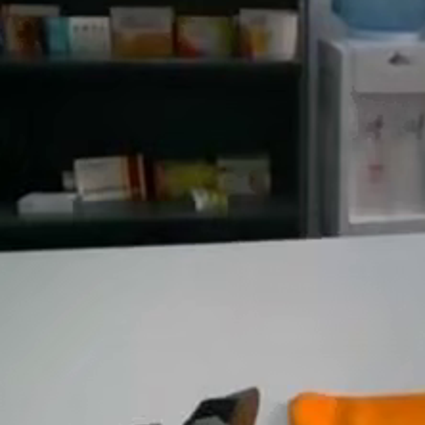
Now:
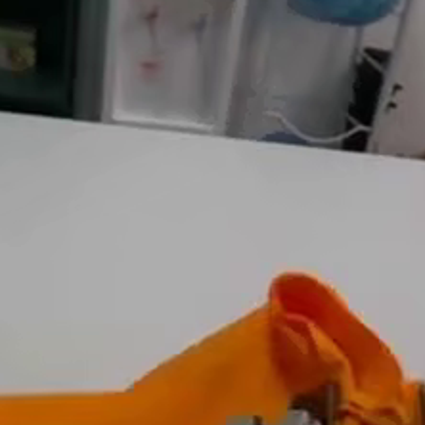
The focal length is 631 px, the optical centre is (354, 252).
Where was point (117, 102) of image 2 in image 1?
[351, 206]
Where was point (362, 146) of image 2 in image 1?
out of view
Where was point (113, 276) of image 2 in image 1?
out of view
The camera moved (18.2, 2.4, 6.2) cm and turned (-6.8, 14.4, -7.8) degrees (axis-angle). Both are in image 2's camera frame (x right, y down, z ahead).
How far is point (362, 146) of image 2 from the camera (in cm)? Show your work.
In image 1: out of view, so can't triangulate
Depth: about 188.5 cm
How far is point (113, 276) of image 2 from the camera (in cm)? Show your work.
In image 1: out of view, so can't triangulate
Depth: about 39.2 cm
